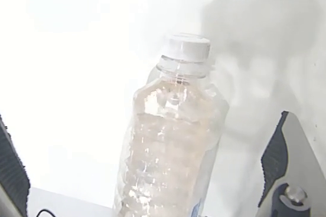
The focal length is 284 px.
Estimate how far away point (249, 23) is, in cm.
18.9
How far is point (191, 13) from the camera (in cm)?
19.6
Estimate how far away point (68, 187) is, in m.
0.28
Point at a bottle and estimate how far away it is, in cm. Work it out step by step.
Location: (171, 164)
Edge pixels: (122, 147), (212, 169)
Size in pixels = sqrt((212 - 122)^2 + (169 - 147)^2) = 93 px
Actual size ≈ 6.4 cm
Distance = focal length * actual size / size in pixels = 284 * 6.4 / 93 = 19.5 cm
